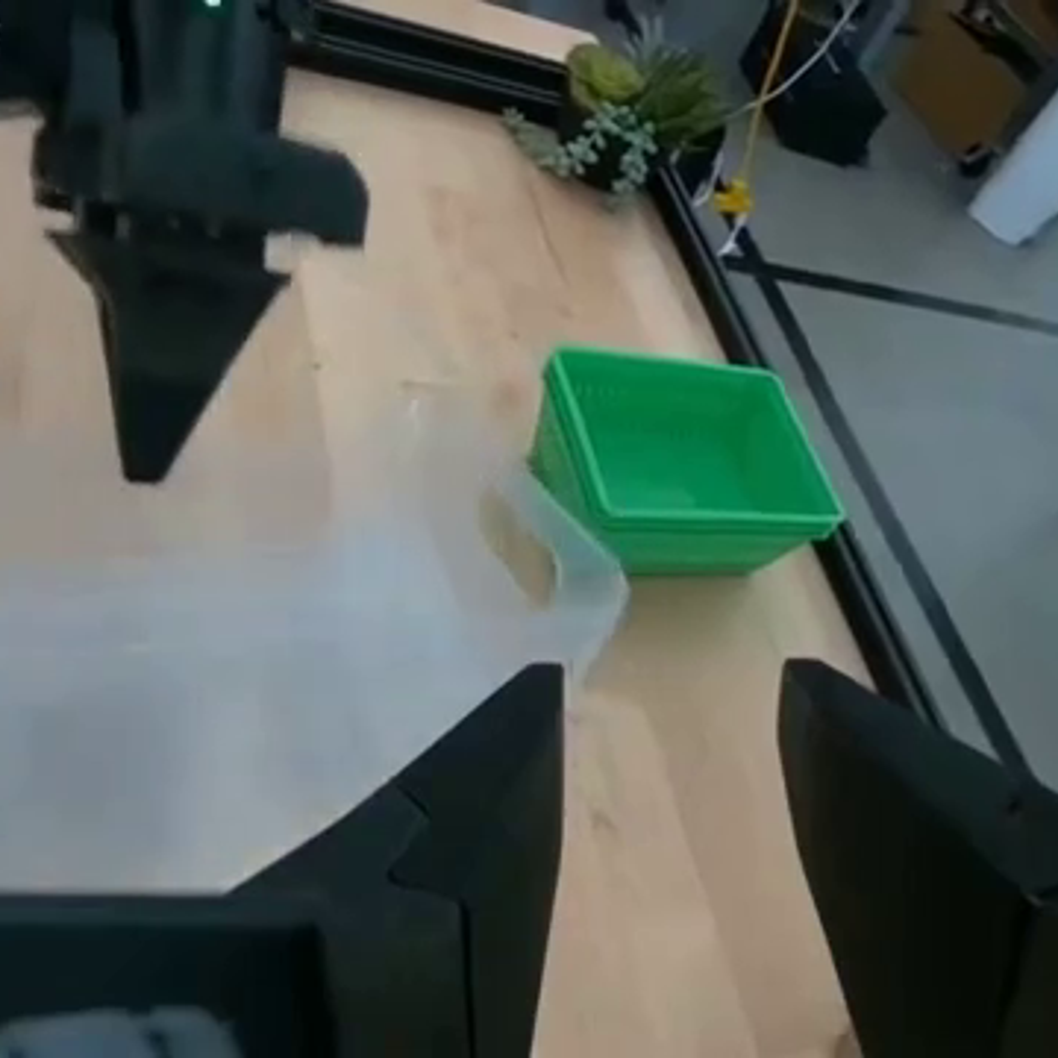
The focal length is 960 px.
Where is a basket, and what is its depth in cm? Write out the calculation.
Pixel: (674, 456)
Opposite edges: (533, 451), (831, 487)
Size in pixels = sqrt((831 - 533)^2 + (487 - 451)^2) = 300 px
Real size ≈ 16.2 cm
Depth = focal length * real size / size in pixels = 960 * 16.2 / 300 = 51.8 cm
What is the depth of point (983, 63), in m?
3.318
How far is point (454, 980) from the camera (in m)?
0.055
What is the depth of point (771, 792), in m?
0.470
